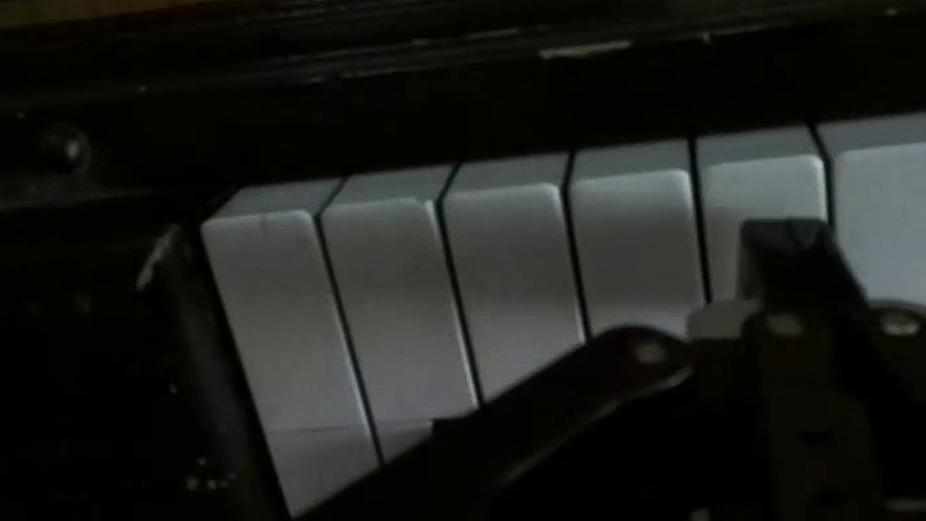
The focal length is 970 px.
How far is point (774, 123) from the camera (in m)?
0.182
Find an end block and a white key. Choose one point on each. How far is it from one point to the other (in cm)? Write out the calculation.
End block: at (44, 334), depth ≈ 17.3 cm
White key: at (759, 188), depth ≈ 16.9 cm
Gap in the image plane ≈ 13.0 cm
Depth gap = 17.3 - 16.9 = 0.4 cm
Total distance = √(gap in the image plane² + depth gap²) = √(13.0² + 0.4²) = 13.0 cm
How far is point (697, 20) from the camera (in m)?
0.179
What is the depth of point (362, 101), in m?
0.185
